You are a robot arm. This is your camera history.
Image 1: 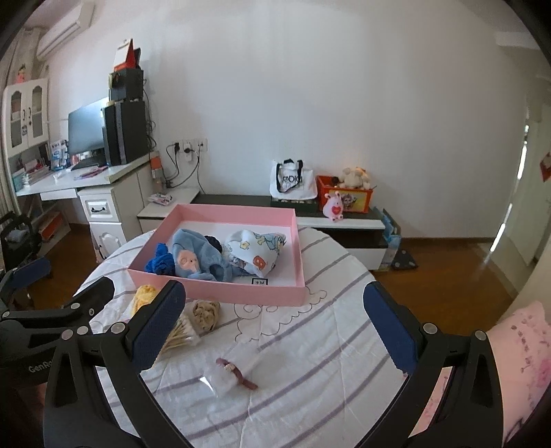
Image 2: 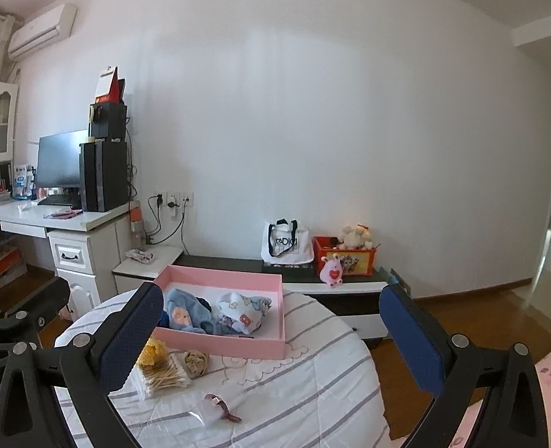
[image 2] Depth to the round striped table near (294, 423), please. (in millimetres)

265 millimetres

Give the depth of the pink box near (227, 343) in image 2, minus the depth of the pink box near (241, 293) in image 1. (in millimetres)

90 millimetres

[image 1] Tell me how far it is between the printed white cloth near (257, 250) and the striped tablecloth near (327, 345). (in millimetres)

172 millimetres

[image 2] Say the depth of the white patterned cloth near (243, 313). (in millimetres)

416 millimetres

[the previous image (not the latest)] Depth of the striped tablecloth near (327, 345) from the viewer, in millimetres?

246 millimetres

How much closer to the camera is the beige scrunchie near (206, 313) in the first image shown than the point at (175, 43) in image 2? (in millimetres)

977 millimetres

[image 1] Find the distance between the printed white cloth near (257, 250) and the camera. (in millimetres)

314 millimetres

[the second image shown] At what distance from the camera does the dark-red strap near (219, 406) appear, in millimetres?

268 millimetres

